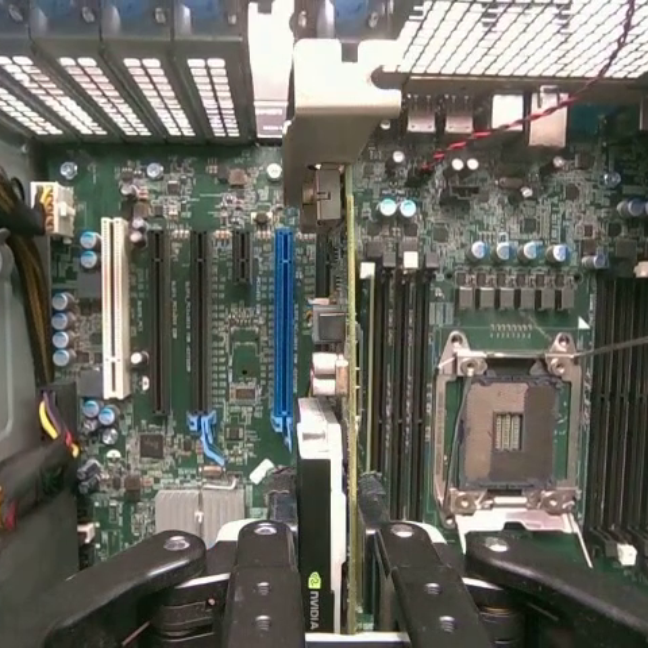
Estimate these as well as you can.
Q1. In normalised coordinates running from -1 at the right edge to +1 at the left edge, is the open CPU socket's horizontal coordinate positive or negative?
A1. negative

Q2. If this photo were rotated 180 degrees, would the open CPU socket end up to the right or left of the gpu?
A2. left

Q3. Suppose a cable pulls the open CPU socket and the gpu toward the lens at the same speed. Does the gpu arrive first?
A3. yes

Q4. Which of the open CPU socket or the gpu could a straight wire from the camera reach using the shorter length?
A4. the gpu

